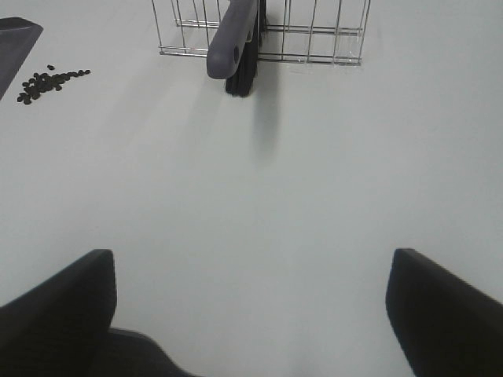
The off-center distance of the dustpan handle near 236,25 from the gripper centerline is 0.8 centimeters to the left.
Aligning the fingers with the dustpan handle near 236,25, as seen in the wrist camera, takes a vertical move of 7.1 centimeters up.
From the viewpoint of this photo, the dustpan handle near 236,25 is 39.1 centimeters away.
